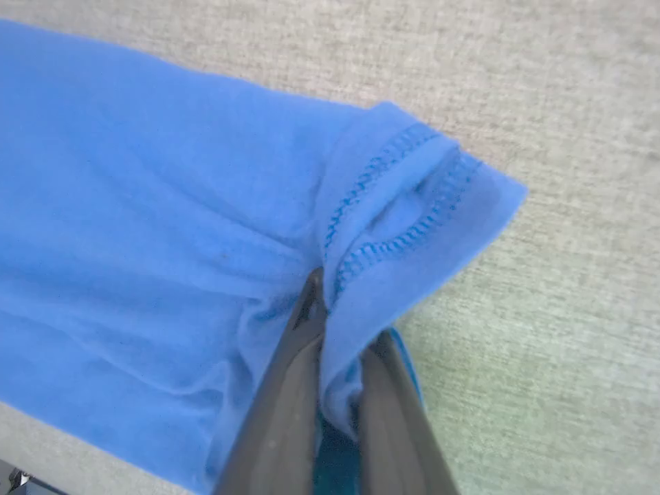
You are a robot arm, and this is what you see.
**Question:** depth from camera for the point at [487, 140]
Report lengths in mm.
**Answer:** 88 mm

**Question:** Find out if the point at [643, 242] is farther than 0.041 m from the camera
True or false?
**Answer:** true

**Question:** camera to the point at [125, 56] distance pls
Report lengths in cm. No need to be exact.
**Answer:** 10 cm

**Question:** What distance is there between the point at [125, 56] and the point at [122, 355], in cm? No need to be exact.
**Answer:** 10 cm

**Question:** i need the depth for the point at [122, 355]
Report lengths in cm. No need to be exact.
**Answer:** 11 cm

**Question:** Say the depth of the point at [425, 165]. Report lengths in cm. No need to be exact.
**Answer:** 8 cm

